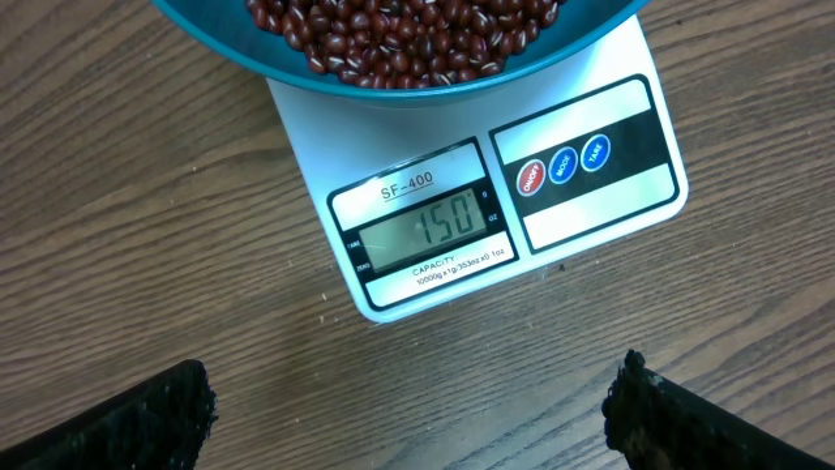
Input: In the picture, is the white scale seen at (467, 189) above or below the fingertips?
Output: The white scale seen at (467, 189) appears above the fingertips in the picture.
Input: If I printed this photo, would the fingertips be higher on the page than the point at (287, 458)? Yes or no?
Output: Yes.
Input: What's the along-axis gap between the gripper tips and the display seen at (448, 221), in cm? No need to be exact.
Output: 9 centimeters or so.
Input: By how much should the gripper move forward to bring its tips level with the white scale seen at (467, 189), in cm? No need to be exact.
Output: 10 centimeters more.
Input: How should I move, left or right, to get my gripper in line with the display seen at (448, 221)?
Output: That's right.
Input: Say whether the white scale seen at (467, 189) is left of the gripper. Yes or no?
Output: No
